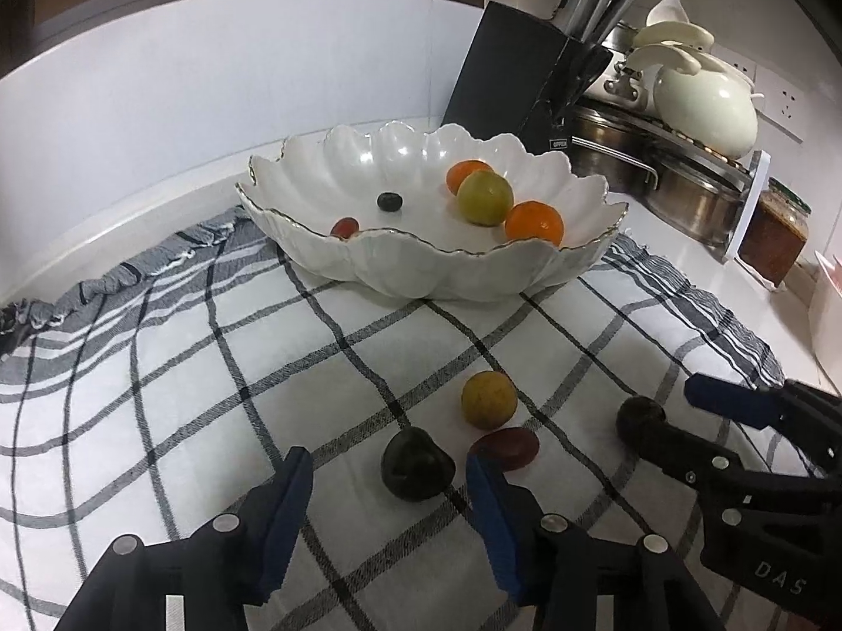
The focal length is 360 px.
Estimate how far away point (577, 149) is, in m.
0.381
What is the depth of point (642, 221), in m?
0.353
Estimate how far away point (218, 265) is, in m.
0.258
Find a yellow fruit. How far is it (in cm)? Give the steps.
Pixel: (489, 398)
Opposite edges: (460, 402), (518, 398)
Apparent size = sqrt((518 - 460)^2 + (402 - 398)^2) = 58 px
Actual size: about 2.6 cm
Depth = focal length * actual size / apparent size = 360 * 2.6 / 58 = 16.1 cm
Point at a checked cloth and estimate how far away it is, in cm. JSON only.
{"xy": [157, 374], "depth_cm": 18.5}
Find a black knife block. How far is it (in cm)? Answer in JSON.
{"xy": [517, 81], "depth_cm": 26.9}
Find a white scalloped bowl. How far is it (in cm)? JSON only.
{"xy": [452, 269], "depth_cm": 16.1}
